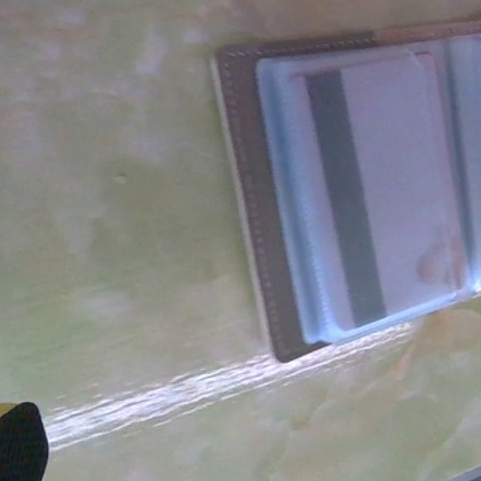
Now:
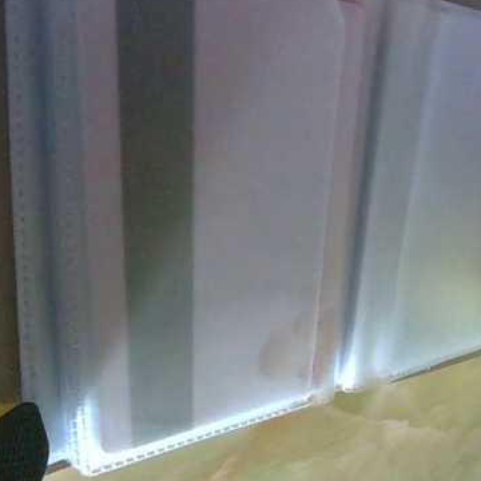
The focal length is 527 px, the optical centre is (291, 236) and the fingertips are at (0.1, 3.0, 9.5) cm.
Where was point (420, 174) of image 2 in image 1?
out of view
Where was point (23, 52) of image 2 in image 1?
[272, 127]
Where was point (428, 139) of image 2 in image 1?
out of view
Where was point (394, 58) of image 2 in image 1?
[459, 77]
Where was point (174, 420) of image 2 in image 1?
[376, 310]
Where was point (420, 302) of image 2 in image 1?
out of view
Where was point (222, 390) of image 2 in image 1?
[399, 292]
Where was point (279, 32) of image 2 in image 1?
[387, 83]
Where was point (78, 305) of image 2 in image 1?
[313, 247]
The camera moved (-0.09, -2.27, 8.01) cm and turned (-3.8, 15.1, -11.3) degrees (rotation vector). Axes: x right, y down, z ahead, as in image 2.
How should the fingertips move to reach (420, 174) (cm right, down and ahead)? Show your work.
Same point in image 1: out of view, so can't triangulate
Depth ~ 12.5 cm
Right of the camera = (x - centre x) * depth / focal length = (420 - 291) * 12.5 / 527 = 3.1 cm
Down from the camera = (y - centre y) * depth / focal length = (174 - 236) * 12.5 / 527 = -1.5 cm
From the fingertips = (right, down, depth) - fingertips = (3.1, -1.5, 12.5) - (0.1, 3.0, 9.5) = (3.0, -4.5, 3.0) cm
Between the fingers? no
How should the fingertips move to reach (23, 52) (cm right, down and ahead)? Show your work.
Same point in image 1: (272, 127)
Lens distortion: small
Corrected for the turn = (272, 127) rotated by (3.8, -15.1, 11.3) degrees = (155, 69)
Parallax in x = 155 - 23 = 132 px
Pixels from centre = 155 - 291 = -136 px
Depth = (focal length * move right - pixels from centre * move ahead) / parallax = (527 * (-0.09) - (-136) * 8.01) / 132 = (-47.43 - (-1089.36)) / 132 = 1041.93 / 132 = 7.9 cm
Right of the camera = (x - centre x) * depth / focal length = (23 - 291) * 7.9 / 527 = -4.0 cm
Down from the camera = (y - centre y) * depth / focal length = (52 - 236) * 7.9 / 527 = -2.8 cm
From the fingertips = (right, down, depth) - fingertips = (-4.0, -2.8, 7.9) - (0.1, 3.0, 9.5) = (-4.1, -5.8, -1.6) cm
Between the fingers? no
